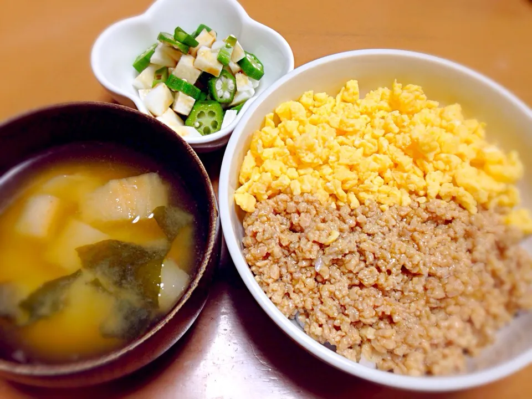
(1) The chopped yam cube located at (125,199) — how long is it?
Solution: 4.2 cm
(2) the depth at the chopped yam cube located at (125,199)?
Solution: 26.2 cm
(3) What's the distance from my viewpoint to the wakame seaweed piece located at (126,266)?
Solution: 24.8 cm
